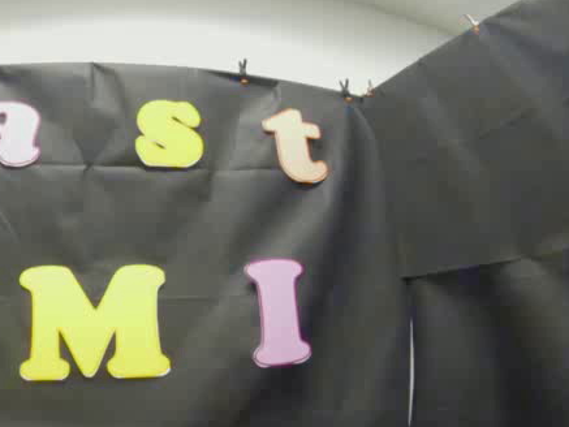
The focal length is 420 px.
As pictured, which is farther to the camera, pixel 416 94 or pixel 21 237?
pixel 416 94

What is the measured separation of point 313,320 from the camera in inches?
42.64

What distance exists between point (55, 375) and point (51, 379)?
0.014 meters

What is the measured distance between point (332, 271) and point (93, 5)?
1.350 m

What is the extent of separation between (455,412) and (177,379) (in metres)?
0.770

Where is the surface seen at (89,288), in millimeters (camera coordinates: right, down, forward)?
(-452, 196, 883)

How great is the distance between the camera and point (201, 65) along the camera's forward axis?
4.300 ft

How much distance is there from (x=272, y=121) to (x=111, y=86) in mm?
491

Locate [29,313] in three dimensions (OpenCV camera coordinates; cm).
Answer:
(-57.4, 25.1, 79.7)

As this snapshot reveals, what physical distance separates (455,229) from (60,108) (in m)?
1.146

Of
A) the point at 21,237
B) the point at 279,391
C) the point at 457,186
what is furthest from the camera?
the point at 457,186

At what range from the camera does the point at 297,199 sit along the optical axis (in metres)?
1.206

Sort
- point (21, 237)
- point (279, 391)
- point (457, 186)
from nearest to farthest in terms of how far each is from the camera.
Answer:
point (21, 237) → point (279, 391) → point (457, 186)

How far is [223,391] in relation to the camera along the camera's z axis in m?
0.914

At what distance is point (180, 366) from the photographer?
0.897 metres

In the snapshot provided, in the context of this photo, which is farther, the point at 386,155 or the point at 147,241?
the point at 386,155

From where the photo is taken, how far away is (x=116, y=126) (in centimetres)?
107.8

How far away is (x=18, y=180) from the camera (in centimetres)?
90.9

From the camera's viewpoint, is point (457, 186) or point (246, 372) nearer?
point (246, 372)

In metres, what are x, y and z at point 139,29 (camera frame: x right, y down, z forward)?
(-0.421, -0.778, 1.309)

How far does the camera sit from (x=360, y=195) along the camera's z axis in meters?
1.281

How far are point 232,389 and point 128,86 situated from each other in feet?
3.328

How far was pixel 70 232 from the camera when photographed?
0.915 meters
